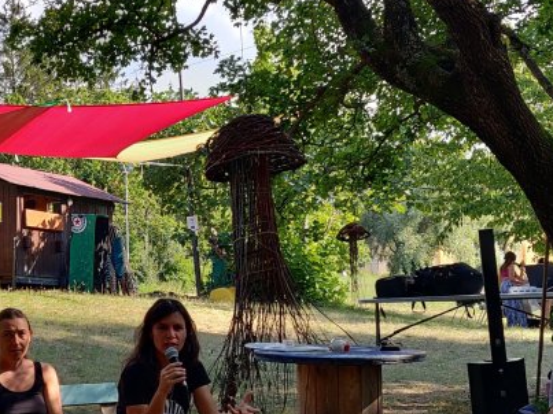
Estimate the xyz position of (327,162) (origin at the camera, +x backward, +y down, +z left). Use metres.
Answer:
(-9.32, -0.42, -0.48)

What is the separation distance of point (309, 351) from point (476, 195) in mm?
11634

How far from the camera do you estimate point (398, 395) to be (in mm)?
8137

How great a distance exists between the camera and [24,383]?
379cm

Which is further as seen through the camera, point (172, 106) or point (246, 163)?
point (172, 106)

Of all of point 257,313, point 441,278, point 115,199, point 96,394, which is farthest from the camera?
point 115,199

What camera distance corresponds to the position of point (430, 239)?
3124cm

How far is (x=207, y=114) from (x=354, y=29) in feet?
21.7

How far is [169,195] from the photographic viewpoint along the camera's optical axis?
399 inches

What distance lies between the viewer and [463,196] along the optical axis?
51.5 ft

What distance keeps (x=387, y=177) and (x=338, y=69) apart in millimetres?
1222

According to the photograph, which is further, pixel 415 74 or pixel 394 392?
pixel 394 392

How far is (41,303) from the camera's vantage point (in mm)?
12752

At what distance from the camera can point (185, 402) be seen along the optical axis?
390 centimetres

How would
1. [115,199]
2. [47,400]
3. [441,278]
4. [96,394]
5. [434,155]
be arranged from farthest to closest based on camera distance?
[115,199]
[434,155]
[441,278]
[96,394]
[47,400]

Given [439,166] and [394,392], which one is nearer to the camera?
[394,392]

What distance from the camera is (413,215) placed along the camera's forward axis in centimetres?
3204

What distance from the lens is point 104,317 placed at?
39.4 feet

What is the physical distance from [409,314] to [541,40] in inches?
319

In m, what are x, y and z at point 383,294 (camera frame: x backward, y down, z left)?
(-8.19, 0.72, -0.88)

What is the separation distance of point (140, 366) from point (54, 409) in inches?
14.8

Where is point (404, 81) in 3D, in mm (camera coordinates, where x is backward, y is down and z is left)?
(-6723, -852, -862)

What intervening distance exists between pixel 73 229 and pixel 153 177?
790 cm
